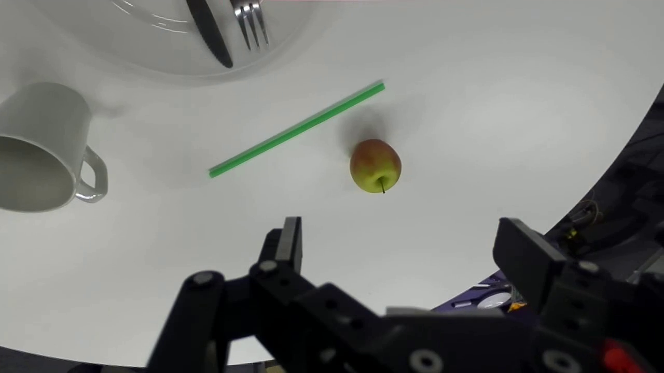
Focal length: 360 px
<question>If I nudge the cup closer to the apple, which way does it travel in the photo, left or right? Return JSON.</question>
<answer>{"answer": "right"}</answer>
<question>Suppose someone exchanges the positions of the apple and the cup; where would the cup sit relative to the apple in the photo, right or left? Return JSON.</question>
<answer>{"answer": "right"}</answer>
<question>After mirroring the image top-to-bottom, which would appear higher, the apple or the green straw? Return JSON.</question>
<answer>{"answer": "the apple"}</answer>
